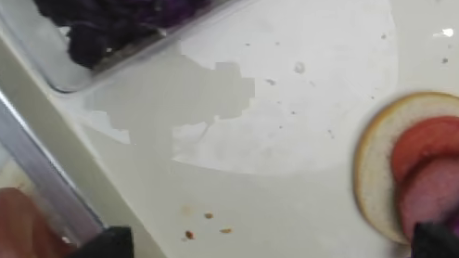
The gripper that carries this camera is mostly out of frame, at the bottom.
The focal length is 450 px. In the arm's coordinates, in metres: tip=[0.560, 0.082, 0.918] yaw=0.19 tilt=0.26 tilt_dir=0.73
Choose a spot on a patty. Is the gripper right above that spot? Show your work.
Patty: pixel (437, 194)
Going straight down, the gripper lands at: (216, 148)
Offset right in the picture ~ 0.116 m
Offset up in the picture ~ -0.026 m
Picture right, in the arm's axes = (cos(yaw), sin(yaw)) = (cos(0.19), sin(0.19)) = (0.982, 0.189)
Picture up, in the arm's axes = (-sin(yaw), cos(yaw)) = (-0.189, 0.982)
Move = offset right * picture right + offset up * picture up = 0.116 * (0.982, 0.189) + (-0.026) * (-0.189, 0.982) = (0.119, -0.004) m
Target = tip + move = (0.560, 0.082) + (0.119, -0.004) = (0.679, 0.078) m
Length of the move = sqrt(0.119**2 + (-0.004)**2) = 0.119 m
Lined up (within 0.02 m)? 0.119 >= 0.02, so no
